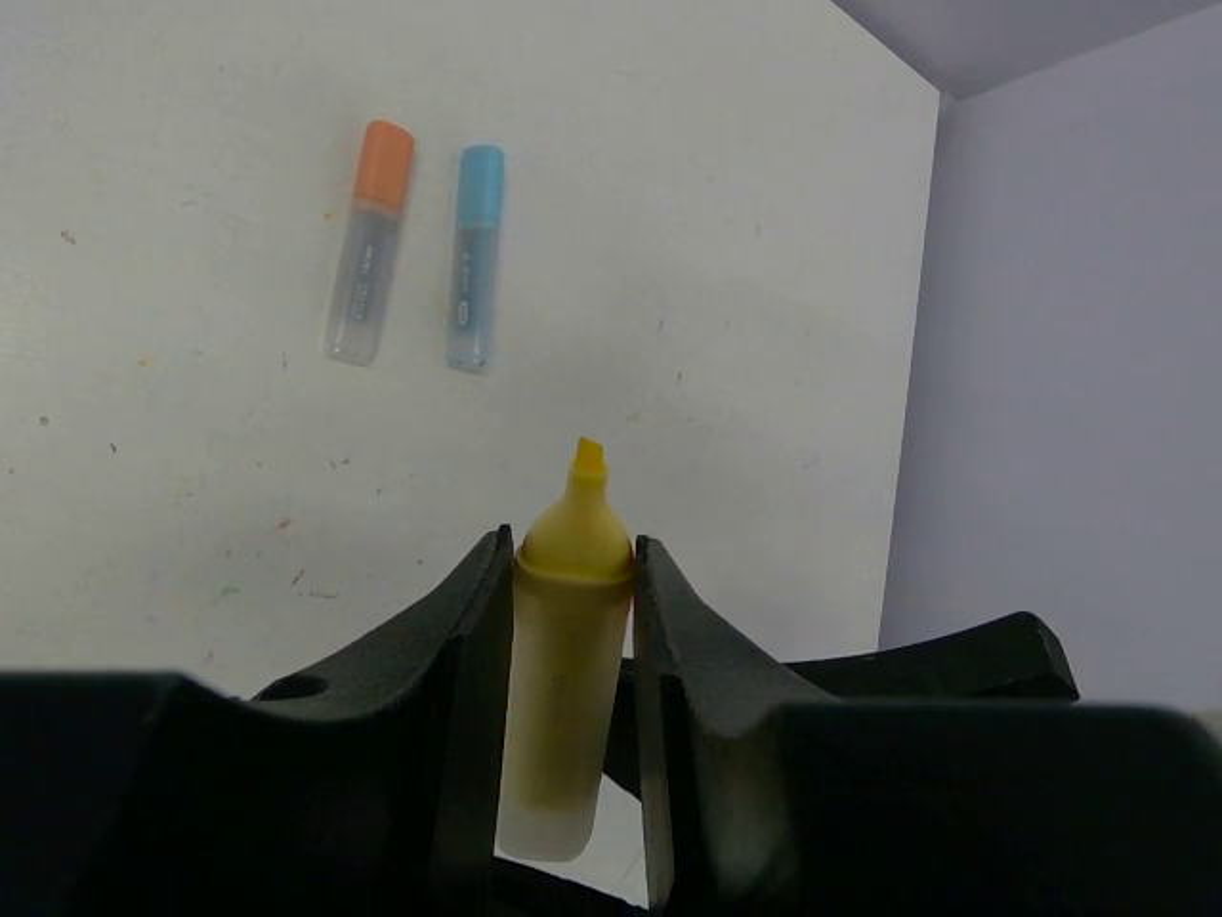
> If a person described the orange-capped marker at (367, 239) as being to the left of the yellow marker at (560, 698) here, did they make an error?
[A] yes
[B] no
[B]
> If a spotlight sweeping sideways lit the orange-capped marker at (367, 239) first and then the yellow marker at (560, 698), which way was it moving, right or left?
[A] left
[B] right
[B]
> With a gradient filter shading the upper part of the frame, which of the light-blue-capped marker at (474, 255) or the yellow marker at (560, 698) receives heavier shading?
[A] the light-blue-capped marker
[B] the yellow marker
[A]
